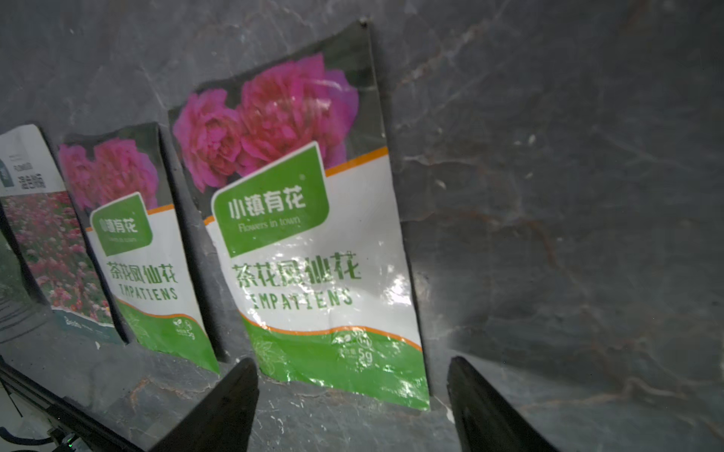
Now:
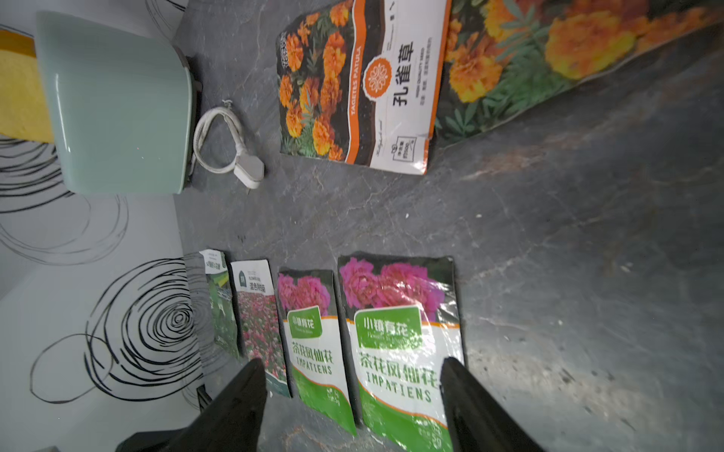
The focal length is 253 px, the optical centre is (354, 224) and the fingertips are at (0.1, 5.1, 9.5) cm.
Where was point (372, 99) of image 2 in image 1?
out of view
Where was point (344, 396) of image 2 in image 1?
[198, 325]
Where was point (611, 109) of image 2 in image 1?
out of view
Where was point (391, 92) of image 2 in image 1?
out of view
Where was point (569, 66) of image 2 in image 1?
out of view
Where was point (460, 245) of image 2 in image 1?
[384, 15]
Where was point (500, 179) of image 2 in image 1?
out of view
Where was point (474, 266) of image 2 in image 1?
[404, 57]
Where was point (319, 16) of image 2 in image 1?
out of view
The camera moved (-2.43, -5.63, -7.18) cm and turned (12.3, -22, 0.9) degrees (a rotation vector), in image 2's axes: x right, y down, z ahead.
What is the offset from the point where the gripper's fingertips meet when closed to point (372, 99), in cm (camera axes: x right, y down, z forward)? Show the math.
In image 1: out of view, so can't triangulate
Depth by eye ≈ 17.5 cm
Right of the camera ≈ 1.3 cm
Down from the camera ≈ -8.1 cm
Offset = (right, down, depth) - fingertips = (1.3, -8.1, 17.5) - (0.1, 5.1, 9.5) = (1.2, -13.2, 8.0) cm
If I closed now, would that point be between the fingertips? no
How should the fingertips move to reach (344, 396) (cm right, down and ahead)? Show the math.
In image 1: (198, 325)
Lens distortion: small
Corrected for the turn = (198, 325) rotated by (-12.3, 22, -0.9) degrees = (304, 376)
Parallax in x = 304 - 344 = -40 px
Pixels from centre = 304 - 354 = -50 px
Depth = (focal length * move right - pixels from centre * move ahead) / parallax = (253 * (-2.43) - (-50) * (-7.18)) / (-40) = (-614.79 - 359) / (-40) = -973.79 / (-40) = 24.3 cm
Right of the camera ≈ -1.0 cm
Down from the camera ≈ 15.4 cm
Offset = (right, down, depth) - fingertips = (-1.0, 15.4, 24.3) - (0.1, 5.1, 9.5) = (-1.1, 10.3, 14.8) cm
If I closed now, would that point be between the fingertips? no
